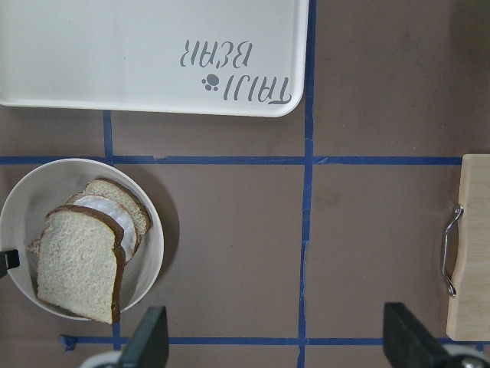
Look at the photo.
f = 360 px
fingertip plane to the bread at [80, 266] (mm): 245
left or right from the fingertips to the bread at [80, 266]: left
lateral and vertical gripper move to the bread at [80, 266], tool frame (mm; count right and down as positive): [-205, 65]
